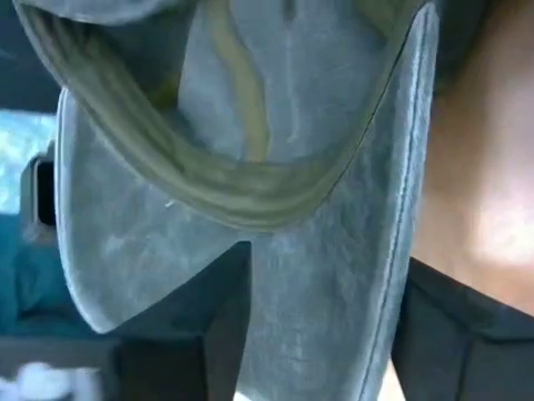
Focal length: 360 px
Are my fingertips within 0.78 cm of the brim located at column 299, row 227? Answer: no
